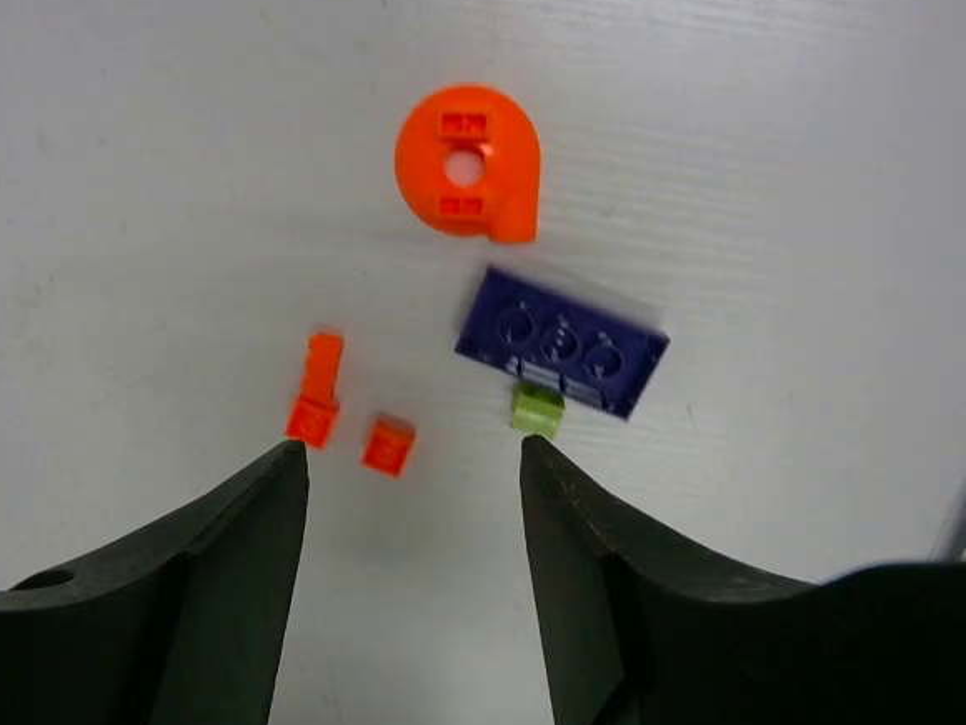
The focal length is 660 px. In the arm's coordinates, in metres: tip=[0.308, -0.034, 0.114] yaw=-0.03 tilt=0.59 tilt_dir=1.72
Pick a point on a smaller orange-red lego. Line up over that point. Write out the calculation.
Smaller orange-red lego: pixel (390, 444)
Spot straight below the gripper: (451, 349)
Error right in the image ≈ -0.022 m
Error up in the image ≈ -0.035 m
Image right, in the arm's axes = (cos(yaw), sin(yaw)) = (cos(-0.03), sin(-0.03)) = (1.000, -0.030)
Image up, in the arm's axes = (-sin(yaw), cos(yaw)) = (0.030, 1.000)
Move = error right × image right + error up × image up = -0.022 × (1.000, -0.030) + (-0.035) × (0.030, 1.000) = (-0.023, -0.034) m
Target = tip + move = (0.308, -0.034) + (-0.023, -0.034) = (0.285, -0.068) m
Distance to move = √((-0.023)² + (-0.034)²) = 0.041 m
Lined up to begin with (within 0.02 m)? 0.041 ≥ 0.02, so no
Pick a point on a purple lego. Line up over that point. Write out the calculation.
Purple lego: pixel (530, 332)
Spot straight below the gripper: (451, 349)
Error right in the image ≈ 0.027 m
Error up in the image ≈ 0.010 m
Image right, in the arm's axes = (cos(yaw), sin(yaw)) = (cos(-0.03), sin(-0.03)) = (1.000, -0.030)
Image up, in the arm's axes = (-sin(yaw), cos(yaw)) = (0.030, 1.000)
Move = error right × image right + error up × image up = 0.027 × (1.000, -0.030) + 0.010 × (0.030, 1.000) = (0.027, 0.009) m
Target = tip + move = (0.308, -0.034) + (0.027, 0.009) = (0.335, -0.025) m
Distance to move = √(0.027² + 0.009²) = 0.028 m
Lined up to begin with (within 0.02 m)? 0.028 ≥ 0.02, so no
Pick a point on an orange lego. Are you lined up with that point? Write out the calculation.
Orange lego: pixel (468, 145)
Spot straight below the gripper: (451, 349)
Error right in the image ≈ 0.007 m
Error up in the image ≈ 0.068 m
Image right, in the arm's axes = (cos(yaw), sin(yaw)) = (cos(-0.03), sin(-0.03)) = (1.000, -0.030)
Image up, in the arm's axes = (-sin(yaw), cos(yaw)) = (0.030, 1.000)
Move = error right × image right + error up × image up = 0.007 × (1.000, -0.030) + 0.068 × (0.030, 1.000) = (0.009, 0.068) m
Target = tip + move = (0.308, -0.034) + (0.009, 0.068) = (0.317, 0.034) m
Distance to move = √(0.009² + 0.068²) = 0.069 m
Lined up (within 0.02 m)? 0.069 ≥ 0.02, so no
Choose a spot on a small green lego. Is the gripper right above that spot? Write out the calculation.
Small green lego: pixel (538, 407)
Spot straight below the gripper: (451, 349)
Error right in the image ≈ 0.030 m
Error up in the image ≈ -0.016 m
Image right, in the arm's axes = (cos(yaw), sin(yaw)) = (cos(-0.03), sin(-0.03)) = (1.000, -0.030)
Image up, in the arm's axes = (-sin(yaw), cos(yaw)) = (0.030, 1.000)
Move = error right × image right + error up × image up = 0.030 × (1.000, -0.030) + (-0.016) × (0.030, 1.000) = (0.030, -0.017) m
Target = tip + move = (0.308, -0.034) + (0.030, -0.017) = (0.338, -0.051) m
Distance to move = √(0.030² + (-0.017)²) = 0.034 m
Lined up (within 0.02 m)? 0.034 ≥ 0.02, so no
